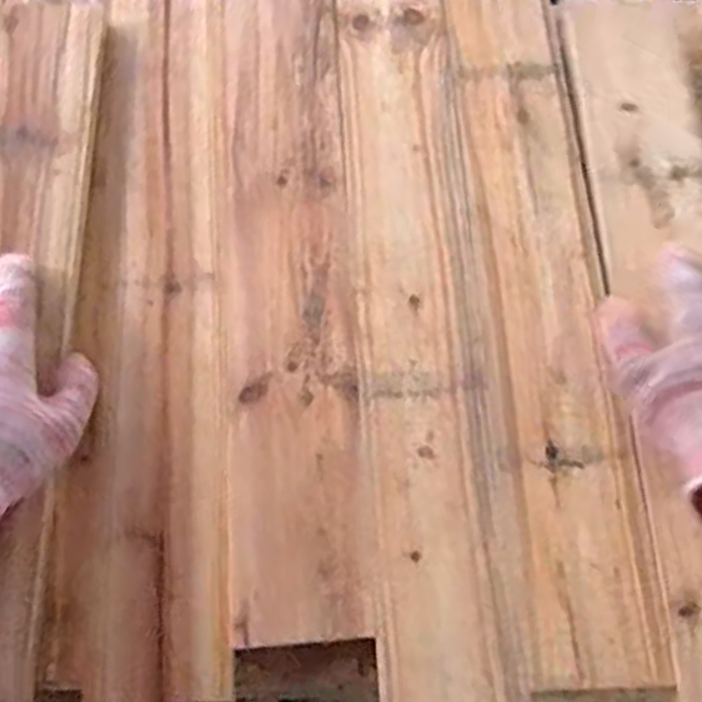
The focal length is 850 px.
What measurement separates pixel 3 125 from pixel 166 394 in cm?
22.9

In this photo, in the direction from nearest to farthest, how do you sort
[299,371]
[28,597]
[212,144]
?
1. [28,597]
2. [299,371]
3. [212,144]

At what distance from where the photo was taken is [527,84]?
2.041 ft

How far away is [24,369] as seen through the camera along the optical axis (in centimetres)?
49.5

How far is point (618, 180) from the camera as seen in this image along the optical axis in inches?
23.32

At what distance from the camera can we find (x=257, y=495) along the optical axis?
1.673 ft

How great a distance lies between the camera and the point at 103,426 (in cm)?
52.5

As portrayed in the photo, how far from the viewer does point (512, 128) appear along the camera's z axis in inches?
23.96

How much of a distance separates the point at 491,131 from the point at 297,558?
32.6 cm

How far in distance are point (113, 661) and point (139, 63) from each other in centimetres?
41.2

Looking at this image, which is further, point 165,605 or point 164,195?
point 164,195

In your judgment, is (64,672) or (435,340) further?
(435,340)

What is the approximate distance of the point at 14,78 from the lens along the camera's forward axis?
1.965 ft

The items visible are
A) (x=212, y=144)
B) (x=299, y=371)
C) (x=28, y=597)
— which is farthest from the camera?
(x=212, y=144)

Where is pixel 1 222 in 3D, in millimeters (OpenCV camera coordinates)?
(-230, -84, 560)

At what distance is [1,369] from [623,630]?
1.254ft

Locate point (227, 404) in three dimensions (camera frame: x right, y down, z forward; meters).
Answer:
(-0.077, 0.033, 0.531)

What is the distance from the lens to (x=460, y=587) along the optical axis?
0.493 meters

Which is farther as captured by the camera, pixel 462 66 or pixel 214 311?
pixel 462 66

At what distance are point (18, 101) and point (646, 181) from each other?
17.41 inches

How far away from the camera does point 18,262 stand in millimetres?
534

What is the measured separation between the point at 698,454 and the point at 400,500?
0.169 meters

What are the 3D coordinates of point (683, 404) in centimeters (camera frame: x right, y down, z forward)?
(18.2, 2.9, 46.7)
